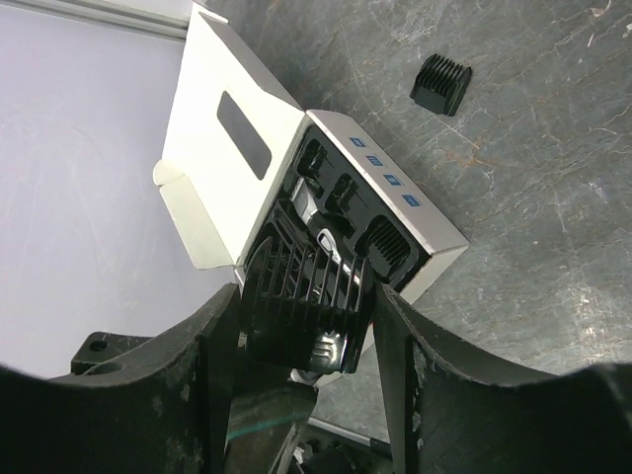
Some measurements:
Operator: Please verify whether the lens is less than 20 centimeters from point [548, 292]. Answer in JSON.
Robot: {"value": false}
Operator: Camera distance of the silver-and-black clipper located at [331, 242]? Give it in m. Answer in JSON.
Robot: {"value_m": 0.420}
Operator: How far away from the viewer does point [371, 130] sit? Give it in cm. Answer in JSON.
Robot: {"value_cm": 42.2}
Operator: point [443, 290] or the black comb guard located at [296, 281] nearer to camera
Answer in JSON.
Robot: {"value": "black comb guard located at [296, 281]"}
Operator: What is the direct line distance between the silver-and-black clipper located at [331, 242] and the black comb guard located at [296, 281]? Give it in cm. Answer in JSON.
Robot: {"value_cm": 27.5}
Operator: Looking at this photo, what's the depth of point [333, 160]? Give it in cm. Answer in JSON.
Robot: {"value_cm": 40.0}
